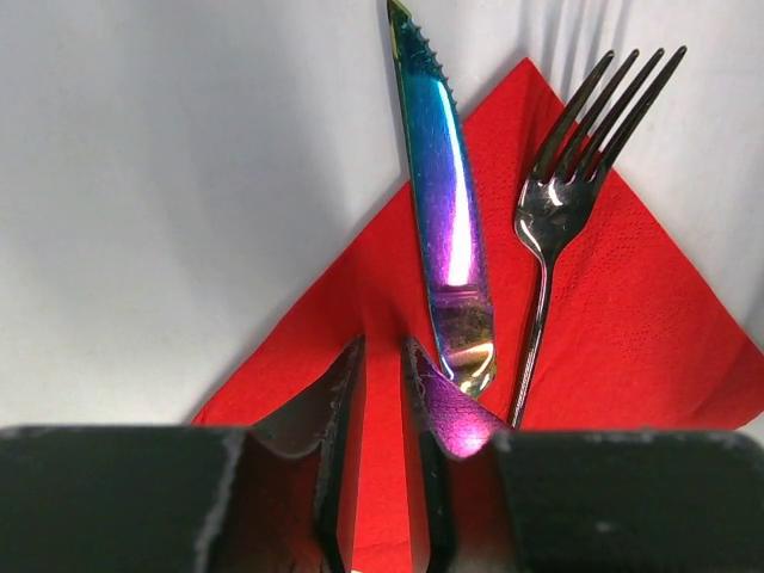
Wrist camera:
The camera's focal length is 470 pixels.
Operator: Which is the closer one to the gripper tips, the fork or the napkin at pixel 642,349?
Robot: The fork
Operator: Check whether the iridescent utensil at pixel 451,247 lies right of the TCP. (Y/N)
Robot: Y
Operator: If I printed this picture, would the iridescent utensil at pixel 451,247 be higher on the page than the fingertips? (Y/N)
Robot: Y
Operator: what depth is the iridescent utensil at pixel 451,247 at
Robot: 5.1 in
